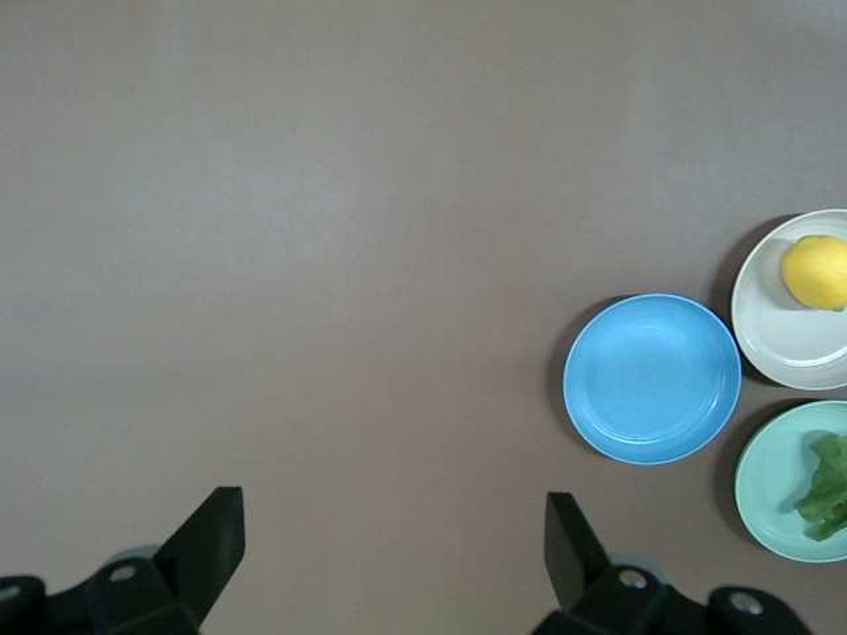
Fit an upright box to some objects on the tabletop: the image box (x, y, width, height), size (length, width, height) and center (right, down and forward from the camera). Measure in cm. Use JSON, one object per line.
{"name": "blue plate", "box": [562, 294, 179, 170], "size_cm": [18.8, 18.2, 3.1], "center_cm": [25.1, 6.8, 57.2]}

